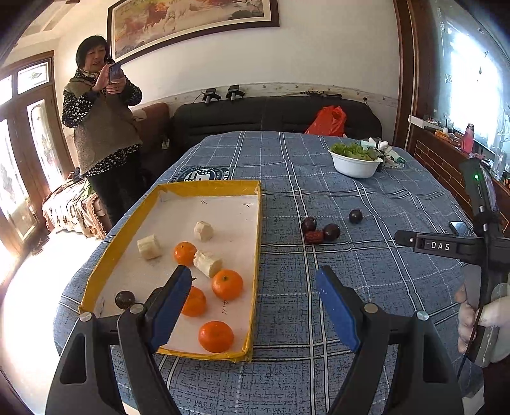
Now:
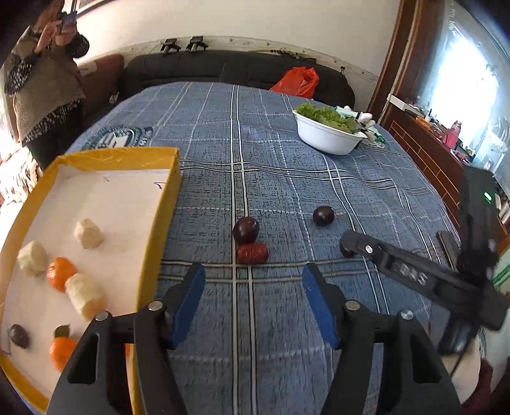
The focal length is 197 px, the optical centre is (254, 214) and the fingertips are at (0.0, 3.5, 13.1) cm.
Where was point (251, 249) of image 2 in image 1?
[314, 233]
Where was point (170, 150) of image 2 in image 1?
[254, 182]
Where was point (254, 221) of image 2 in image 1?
[313, 219]
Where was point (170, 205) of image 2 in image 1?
[261, 215]
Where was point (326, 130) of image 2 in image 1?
[353, 161]
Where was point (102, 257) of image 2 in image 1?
[216, 245]
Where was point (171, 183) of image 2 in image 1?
[260, 202]
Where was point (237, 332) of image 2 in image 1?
[309, 278]
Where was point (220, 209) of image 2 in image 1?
[290, 217]
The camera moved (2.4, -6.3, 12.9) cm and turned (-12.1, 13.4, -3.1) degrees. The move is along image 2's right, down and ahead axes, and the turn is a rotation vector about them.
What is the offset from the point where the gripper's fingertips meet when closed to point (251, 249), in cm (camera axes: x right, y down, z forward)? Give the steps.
Match in image 1: (314, 233)
Lens distortion: small
Without the rotation = (314, 233) rotated by (12.1, -13.4, 3.1) degrees = (266, 193)
Shift in y = 193 - 249 = -56 px
Pixels from centre = 193 - 214 = -21 px
Depth = (focal length * move down - pixels from centre * move ahead) / shift = (197 * (-6.3) - (-21) * 12.9) / (-56) = (-1241.1 - (-270.9)) / (-56) = -970.2 / (-56) = 17.3 cm
Right of the camera = (x - centre x) * depth / focal length = (251 - 254) * 17.3 / 197 = -0.3 cm
Down from the camera = (y - centre y) * depth / focal length = (249 - 214) * 17.3 / 197 = 3.1 cm
Offset = (right, down, depth) - fingertips = (-0.3, 3.1, 17.3) - (0.0, 3.5, 13.1) = (-0.3, -0.4, 4.2) cm
Between the fingers? no
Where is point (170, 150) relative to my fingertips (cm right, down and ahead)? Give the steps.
Match in image 1: (254, 182)
Lens distortion: too large to triangulate
Depth ~ 22.2 cm
Right of the camera ~ -10.6 cm
Down from the camera ~ -8.1 cm
Offset = (right, down, depth) - fingertips = (-10.6, -8.1, 22.2) - (0.0, 3.5, 13.1) = (-10.6, -11.6, 9.1) cm
Between the fingers? no
